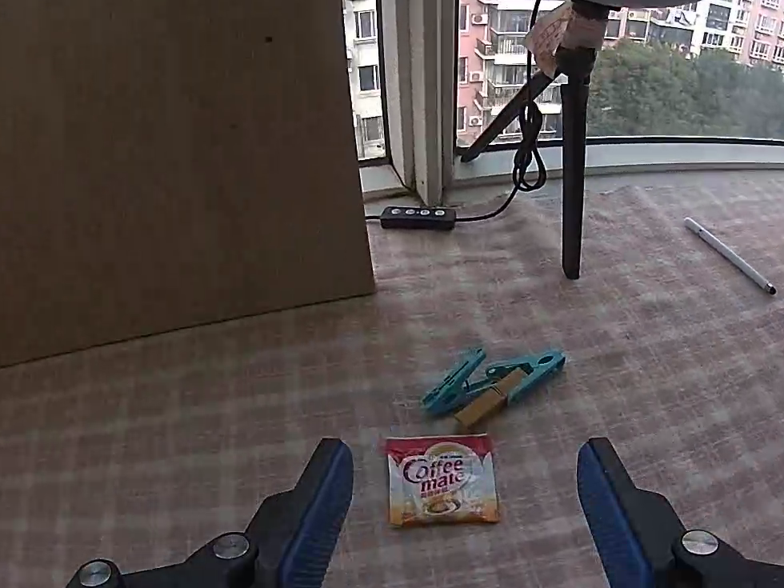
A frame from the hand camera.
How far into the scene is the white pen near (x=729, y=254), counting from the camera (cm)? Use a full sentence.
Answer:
The white pen near (x=729, y=254) sits 43.1 cm from the camera.
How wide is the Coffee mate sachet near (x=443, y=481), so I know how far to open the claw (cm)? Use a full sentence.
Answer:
The real width of the Coffee mate sachet near (x=443, y=481) is roughly 6.4 cm.
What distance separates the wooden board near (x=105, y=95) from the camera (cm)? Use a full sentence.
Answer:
The z-distance from the camera to the wooden board near (x=105, y=95) is 24.1 cm.
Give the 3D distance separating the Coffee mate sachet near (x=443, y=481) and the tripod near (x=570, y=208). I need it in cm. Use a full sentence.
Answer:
The estimated distance from the tripod near (x=570, y=208) to the Coffee mate sachet near (x=443, y=481) is 23.5 cm.
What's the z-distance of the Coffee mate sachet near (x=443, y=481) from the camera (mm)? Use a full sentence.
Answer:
The camera sees the Coffee mate sachet near (x=443, y=481) at a depth of 278 mm.
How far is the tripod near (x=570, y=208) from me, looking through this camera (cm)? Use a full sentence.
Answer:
The tripod near (x=570, y=208) lies at roughly 38.5 cm from the camera.
